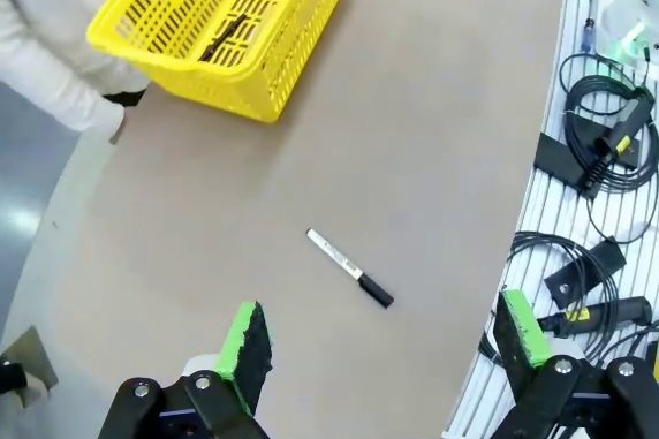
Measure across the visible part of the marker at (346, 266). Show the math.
Real span ≈ 13.5 cm
Edges: (307, 232), (389, 303)
Apparent span = √((389 − 307)² + (303 − 232)²) = 108 px
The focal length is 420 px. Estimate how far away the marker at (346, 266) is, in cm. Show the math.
Distance = focal length × real span ÷ apparent span = 420 × 13.5 ÷ 108 = 52.5 cm
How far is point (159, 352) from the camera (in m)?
0.475
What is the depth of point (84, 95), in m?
0.556
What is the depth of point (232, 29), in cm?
62.0
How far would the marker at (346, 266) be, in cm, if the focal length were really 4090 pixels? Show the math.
Distance = focal length × real span ÷ apparent span = 4090 × 13.5 ÷ 108 = 511.2 cm
